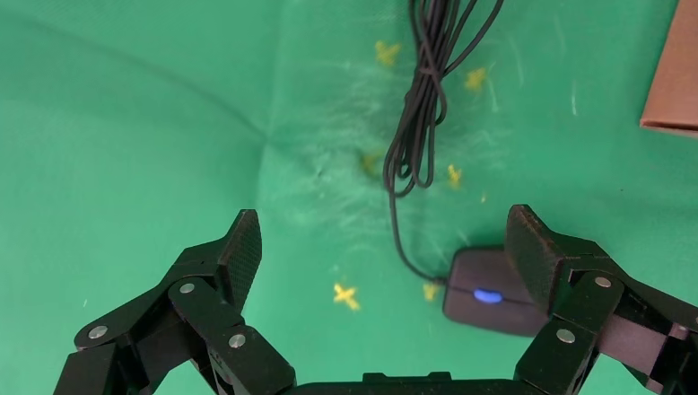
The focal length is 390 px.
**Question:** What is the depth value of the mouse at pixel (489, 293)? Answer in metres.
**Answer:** Somewhere near 0.268 metres.

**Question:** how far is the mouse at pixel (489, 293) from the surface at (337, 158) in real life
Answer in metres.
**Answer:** Approximately 0.141 metres.

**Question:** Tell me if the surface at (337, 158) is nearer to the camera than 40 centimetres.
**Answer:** yes

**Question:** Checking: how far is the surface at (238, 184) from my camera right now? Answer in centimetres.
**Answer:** I'd estimate 22.9 centimetres.

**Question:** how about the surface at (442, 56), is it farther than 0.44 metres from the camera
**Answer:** no

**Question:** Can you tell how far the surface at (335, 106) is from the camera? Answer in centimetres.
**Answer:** It's roughly 22.7 centimetres from the lens.

